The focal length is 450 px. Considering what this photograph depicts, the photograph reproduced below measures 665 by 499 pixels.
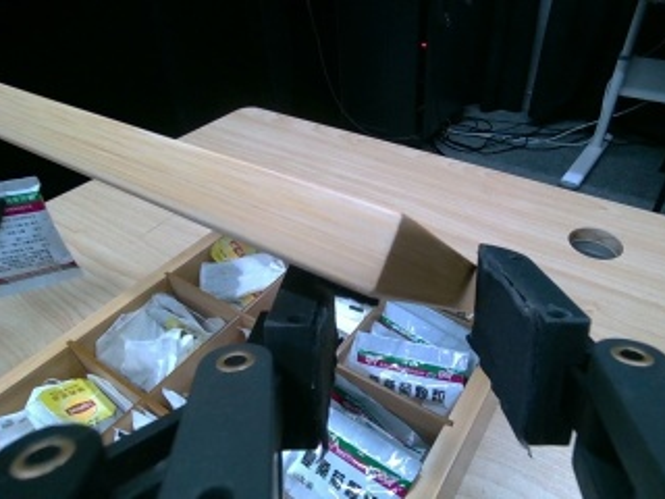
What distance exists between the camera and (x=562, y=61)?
6.734ft

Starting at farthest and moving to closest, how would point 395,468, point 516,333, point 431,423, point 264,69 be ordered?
point 264,69, point 431,423, point 395,468, point 516,333

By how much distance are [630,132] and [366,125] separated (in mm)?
1238

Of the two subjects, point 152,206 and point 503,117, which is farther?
point 503,117

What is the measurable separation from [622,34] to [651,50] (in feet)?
0.574

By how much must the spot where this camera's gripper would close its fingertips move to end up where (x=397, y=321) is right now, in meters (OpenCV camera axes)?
(0.021, 0.036, 0.156)

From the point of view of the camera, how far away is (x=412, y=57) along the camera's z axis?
176.8 centimetres

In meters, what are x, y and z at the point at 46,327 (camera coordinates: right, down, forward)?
(-0.234, 0.064, 0.389)

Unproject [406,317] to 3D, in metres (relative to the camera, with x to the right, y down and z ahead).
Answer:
(0.044, 0.040, 0.267)

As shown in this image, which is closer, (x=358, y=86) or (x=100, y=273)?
(x=100, y=273)

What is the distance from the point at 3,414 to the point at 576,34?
7.920ft

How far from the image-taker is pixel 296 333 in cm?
7.2

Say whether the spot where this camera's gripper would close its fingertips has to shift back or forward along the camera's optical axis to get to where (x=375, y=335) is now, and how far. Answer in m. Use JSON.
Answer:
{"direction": "forward", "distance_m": 0.140}

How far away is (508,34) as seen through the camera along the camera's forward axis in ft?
6.995

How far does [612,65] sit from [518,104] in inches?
17.96

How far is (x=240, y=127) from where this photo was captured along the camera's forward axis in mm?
669

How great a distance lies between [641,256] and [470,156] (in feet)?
5.430

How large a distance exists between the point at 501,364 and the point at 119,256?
1.452 ft

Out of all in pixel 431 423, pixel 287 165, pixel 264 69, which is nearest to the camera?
pixel 431 423

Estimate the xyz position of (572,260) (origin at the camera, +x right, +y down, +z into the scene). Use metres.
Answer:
(0.221, 0.011, 0.398)

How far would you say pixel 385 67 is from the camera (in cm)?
184.5

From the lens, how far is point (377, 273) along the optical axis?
0.066 metres

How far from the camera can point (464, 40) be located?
2039 millimetres

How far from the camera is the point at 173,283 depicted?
310 mm

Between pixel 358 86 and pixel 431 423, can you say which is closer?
pixel 431 423

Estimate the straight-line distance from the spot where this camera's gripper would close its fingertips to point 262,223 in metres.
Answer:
0.048

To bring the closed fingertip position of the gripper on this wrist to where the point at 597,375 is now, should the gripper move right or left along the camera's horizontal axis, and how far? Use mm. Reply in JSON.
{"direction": "right", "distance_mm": 21}
